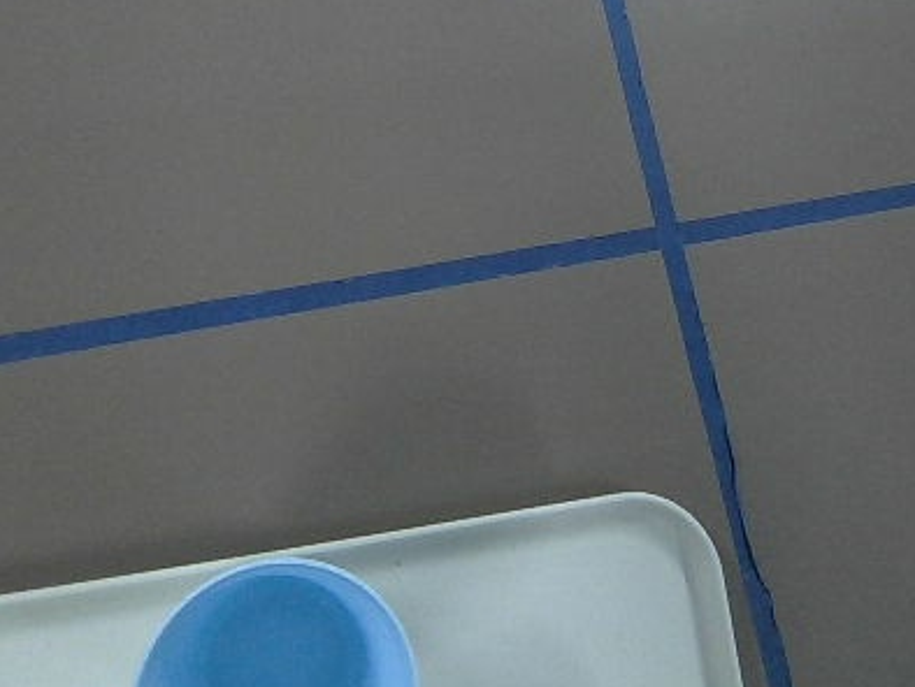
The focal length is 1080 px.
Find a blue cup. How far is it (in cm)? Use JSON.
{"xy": [282, 669], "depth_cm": 36.5}
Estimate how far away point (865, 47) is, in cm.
49.4
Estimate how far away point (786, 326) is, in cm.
44.9
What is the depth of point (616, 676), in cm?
39.6
